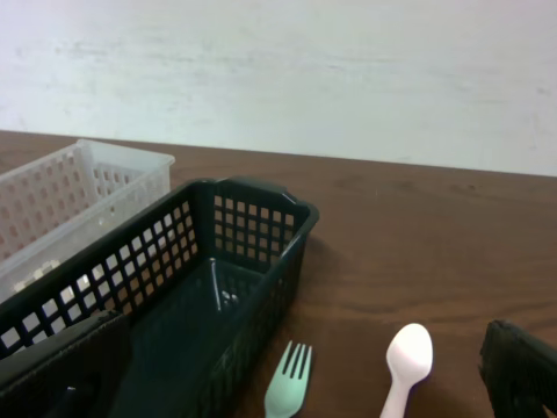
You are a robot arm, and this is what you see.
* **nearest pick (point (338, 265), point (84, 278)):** point (84, 278)
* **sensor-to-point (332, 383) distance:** 27 cm
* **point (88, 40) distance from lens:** 57 cm
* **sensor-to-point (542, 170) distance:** 57 cm
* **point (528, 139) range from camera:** 55 cm
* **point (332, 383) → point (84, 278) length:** 19 cm
